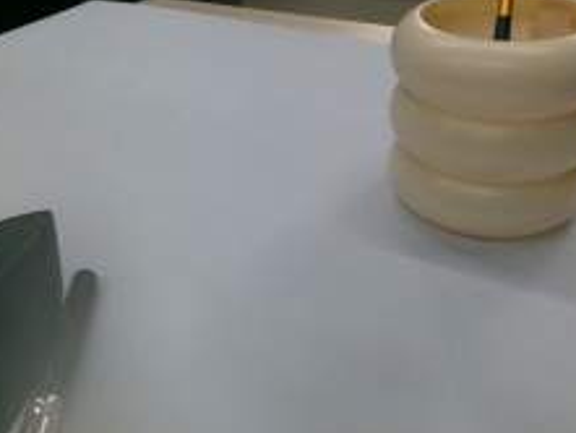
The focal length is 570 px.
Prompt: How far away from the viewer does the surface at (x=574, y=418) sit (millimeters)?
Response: approx. 200 millimeters

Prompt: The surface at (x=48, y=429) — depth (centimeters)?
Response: approx. 20.7 centimeters

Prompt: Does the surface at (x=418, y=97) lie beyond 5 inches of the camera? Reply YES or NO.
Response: YES

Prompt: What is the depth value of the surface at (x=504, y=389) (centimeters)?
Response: approx. 21.2 centimeters

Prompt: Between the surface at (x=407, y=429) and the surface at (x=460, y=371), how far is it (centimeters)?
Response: approx. 3.3 centimeters

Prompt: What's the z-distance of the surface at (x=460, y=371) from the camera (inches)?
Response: approx. 8.6 inches

